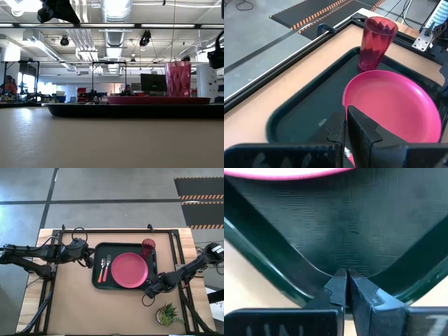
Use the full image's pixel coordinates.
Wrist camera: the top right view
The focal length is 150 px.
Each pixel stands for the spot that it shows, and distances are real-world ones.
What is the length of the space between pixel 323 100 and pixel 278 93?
0.440ft

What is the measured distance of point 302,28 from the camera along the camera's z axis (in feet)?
6.76

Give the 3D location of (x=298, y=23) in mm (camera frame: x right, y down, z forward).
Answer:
(-526, -862, 2130)

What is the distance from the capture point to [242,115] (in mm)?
393

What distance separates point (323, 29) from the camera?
614 mm

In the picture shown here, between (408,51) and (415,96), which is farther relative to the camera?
(408,51)

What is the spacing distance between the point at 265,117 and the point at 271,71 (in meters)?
0.14

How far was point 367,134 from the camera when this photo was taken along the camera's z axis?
0.07 meters

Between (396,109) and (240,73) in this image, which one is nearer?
(396,109)

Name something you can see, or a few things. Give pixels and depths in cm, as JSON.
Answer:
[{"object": "plate", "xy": [392, 107], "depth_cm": 39.1}]

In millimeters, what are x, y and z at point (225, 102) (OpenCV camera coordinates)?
(-281, 46, 373)

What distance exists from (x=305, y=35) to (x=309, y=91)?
168.7cm

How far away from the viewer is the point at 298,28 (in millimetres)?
2060

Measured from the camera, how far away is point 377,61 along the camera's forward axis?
0.46 m

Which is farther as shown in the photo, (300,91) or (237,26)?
(237,26)

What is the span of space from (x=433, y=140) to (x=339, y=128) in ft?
1.11

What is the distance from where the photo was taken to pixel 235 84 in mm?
1444

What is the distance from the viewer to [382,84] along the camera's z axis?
15.97 inches
